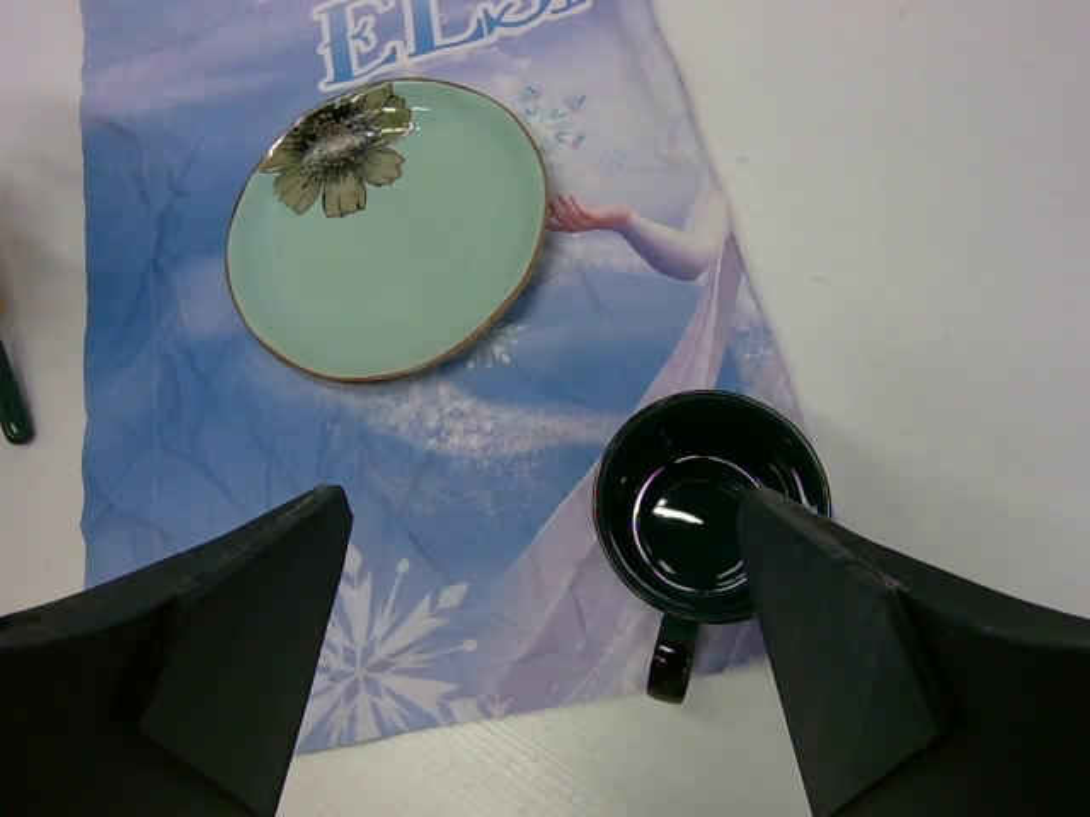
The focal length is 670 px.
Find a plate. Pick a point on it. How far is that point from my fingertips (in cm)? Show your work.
Where the fingertips would meet: pixel (539, 499), depth ≈ 14.9 cm
Plate: pixel (389, 227), depth ≈ 40.6 cm
Forward = object depth - fingertip depth = 40.6 - 14.9 = 25.7 cm
Right of the fingertips ≈ -9.1 cm
Down from the fingertips ≈ -12.9 cm
Distance = √(forward² + right² + down²) = √(25.7² + (-9.1)² + (-12.9)²) = 30.2 cm
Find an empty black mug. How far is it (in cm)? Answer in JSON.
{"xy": [714, 508], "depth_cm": 32.3}
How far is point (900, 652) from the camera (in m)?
0.08
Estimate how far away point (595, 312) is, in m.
0.37
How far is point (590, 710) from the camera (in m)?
0.32
